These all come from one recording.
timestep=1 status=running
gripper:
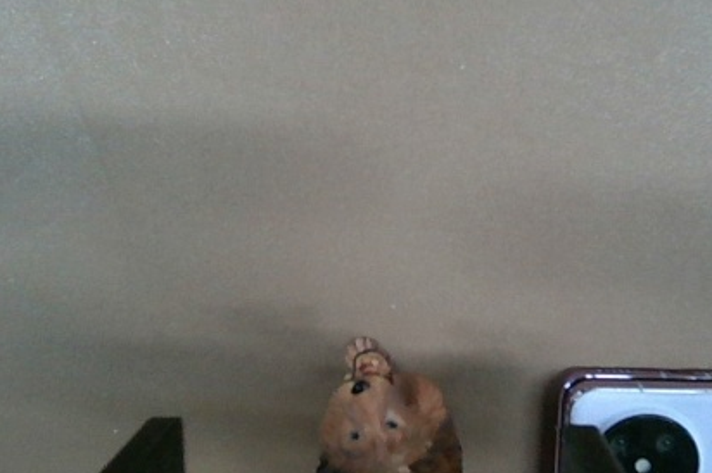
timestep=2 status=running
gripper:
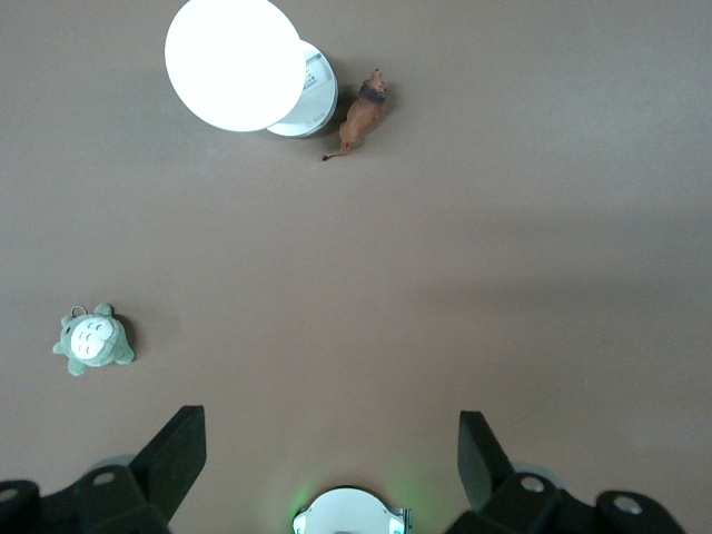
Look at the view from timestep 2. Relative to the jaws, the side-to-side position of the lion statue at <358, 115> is 9 millimeters right.
